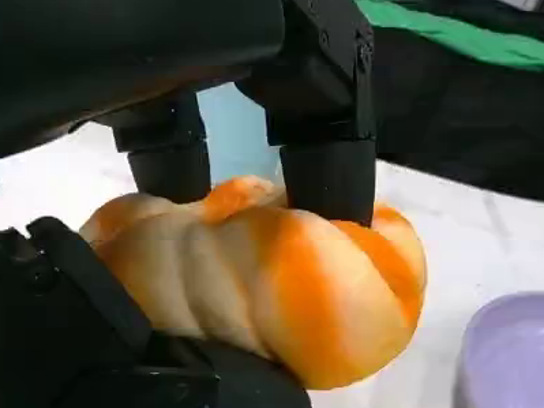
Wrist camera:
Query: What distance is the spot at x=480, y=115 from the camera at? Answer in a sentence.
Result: That's 69.0 cm.
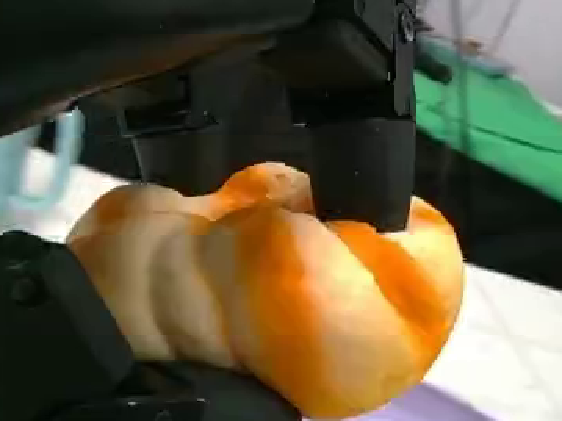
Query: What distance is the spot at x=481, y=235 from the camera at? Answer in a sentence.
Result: That's 77.2 cm.
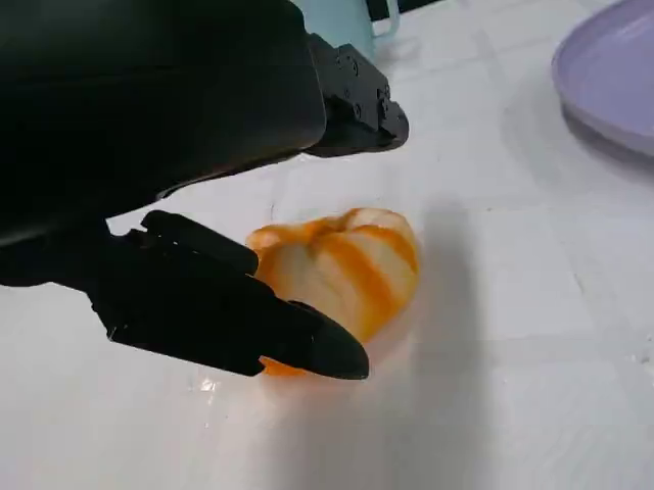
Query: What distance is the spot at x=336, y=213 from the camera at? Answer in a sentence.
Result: That's 27.0 cm.
